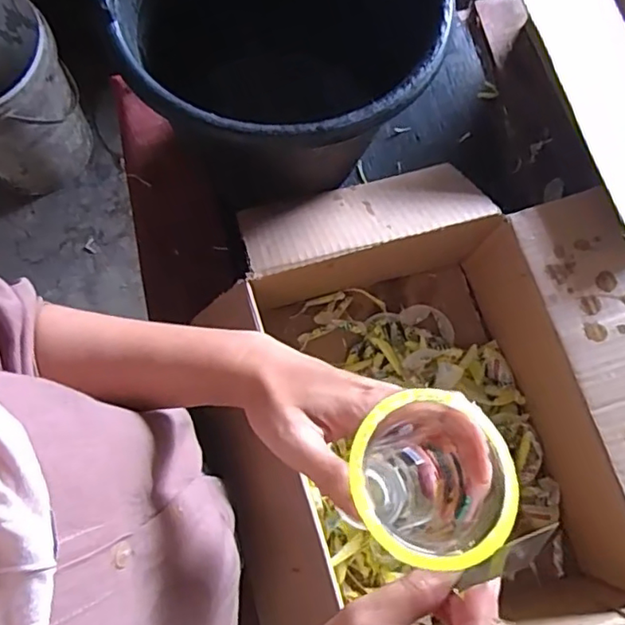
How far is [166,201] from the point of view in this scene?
638 mm

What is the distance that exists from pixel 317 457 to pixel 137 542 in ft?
0.32

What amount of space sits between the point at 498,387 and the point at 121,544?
1.421 ft

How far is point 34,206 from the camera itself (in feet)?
4.41

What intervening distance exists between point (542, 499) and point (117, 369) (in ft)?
1.41

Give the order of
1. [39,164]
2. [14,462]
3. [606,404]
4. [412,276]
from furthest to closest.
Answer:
[39,164] → [412,276] → [606,404] → [14,462]

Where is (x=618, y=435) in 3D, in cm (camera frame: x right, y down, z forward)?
(24.5, 9.8, 48.7)

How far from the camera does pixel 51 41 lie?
3.525ft

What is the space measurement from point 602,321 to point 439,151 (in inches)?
11.27

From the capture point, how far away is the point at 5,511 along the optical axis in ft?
0.67

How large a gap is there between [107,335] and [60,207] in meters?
1.14

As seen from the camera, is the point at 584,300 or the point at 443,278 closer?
the point at 584,300

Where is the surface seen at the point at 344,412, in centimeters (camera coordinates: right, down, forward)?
(1.5, 4.7, 28.2)

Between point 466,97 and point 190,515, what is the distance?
0.58 meters

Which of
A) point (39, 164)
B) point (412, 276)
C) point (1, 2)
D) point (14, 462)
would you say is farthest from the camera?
point (39, 164)

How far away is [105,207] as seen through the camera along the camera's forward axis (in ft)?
4.40

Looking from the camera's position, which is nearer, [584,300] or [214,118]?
[214,118]

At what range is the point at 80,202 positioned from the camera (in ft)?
4.44

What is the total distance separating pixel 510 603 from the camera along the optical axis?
22.29 inches

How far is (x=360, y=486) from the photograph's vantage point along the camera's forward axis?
0.828 feet

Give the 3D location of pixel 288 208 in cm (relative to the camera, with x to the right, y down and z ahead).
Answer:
(-2.5, -10.5, 58.3)

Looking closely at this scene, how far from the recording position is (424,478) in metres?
0.32

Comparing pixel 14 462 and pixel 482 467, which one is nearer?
pixel 14 462
